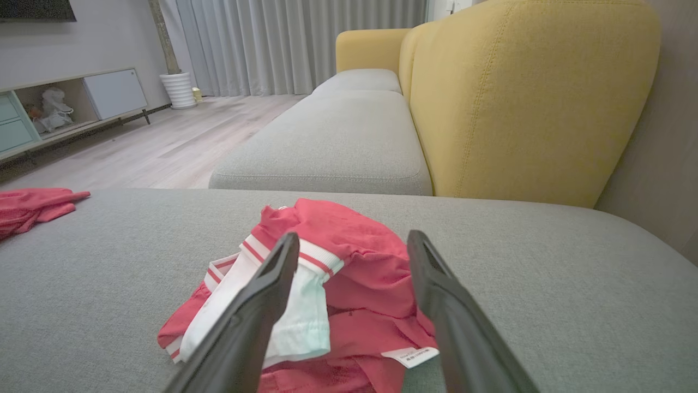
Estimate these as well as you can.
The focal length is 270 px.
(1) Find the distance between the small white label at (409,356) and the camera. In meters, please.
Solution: 0.182 meters
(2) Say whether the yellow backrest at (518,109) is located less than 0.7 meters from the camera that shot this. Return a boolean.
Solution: true
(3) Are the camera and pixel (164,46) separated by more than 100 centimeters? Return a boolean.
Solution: true
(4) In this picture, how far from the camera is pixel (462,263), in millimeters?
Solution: 301 millimeters
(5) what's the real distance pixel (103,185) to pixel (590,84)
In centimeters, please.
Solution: 198.4 centimeters
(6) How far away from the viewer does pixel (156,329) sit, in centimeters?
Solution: 24.2 centimeters
